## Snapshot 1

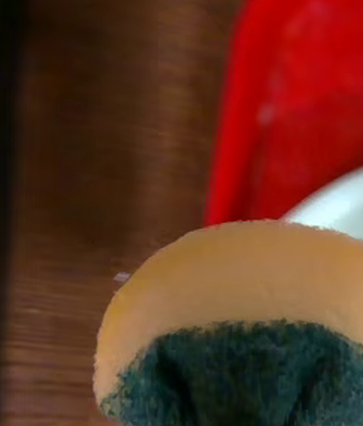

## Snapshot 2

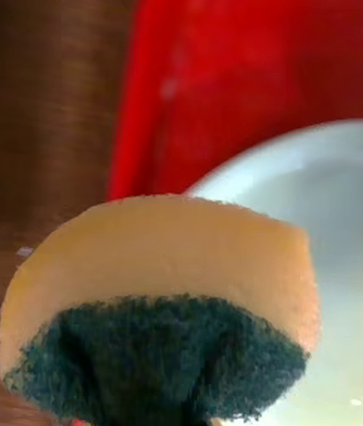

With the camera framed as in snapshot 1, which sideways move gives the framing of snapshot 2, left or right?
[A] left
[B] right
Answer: B
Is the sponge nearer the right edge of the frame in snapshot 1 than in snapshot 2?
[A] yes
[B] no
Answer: A
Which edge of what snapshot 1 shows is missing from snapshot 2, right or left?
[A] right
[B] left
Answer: B
